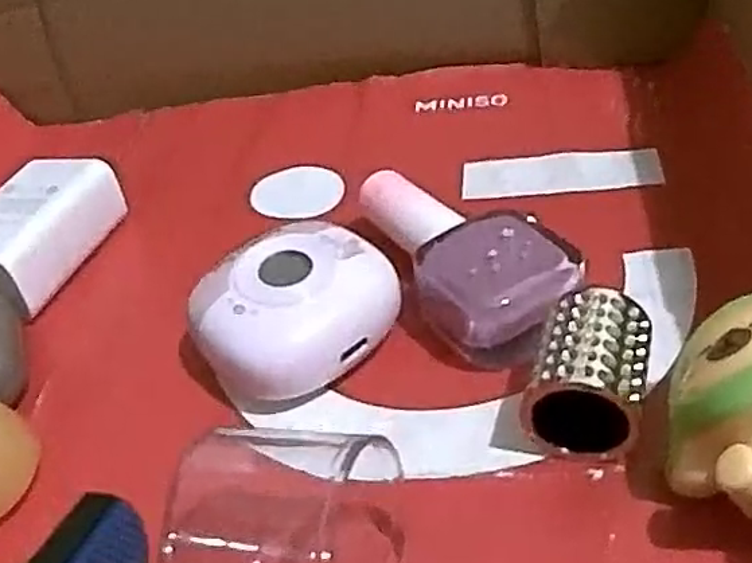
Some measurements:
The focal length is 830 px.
Operator: If the gripper fingers can only open to 5 centimetres, is the studded gold cylinder too wide to fit between them?
Robot: no
Operator: Which way sideways should the studded gold cylinder move so that it sits halfway across the photo horizontally?
Robot: left
